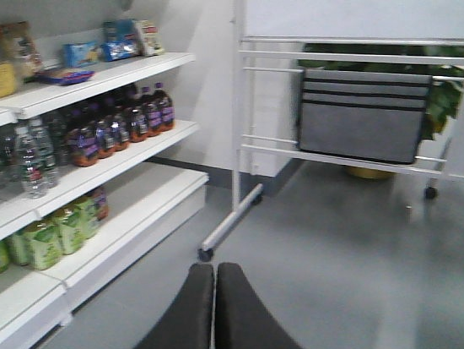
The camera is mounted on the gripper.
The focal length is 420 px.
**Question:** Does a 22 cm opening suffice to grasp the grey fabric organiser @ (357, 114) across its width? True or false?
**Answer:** False.

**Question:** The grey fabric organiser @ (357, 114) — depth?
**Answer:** Roughly 54.8 in.

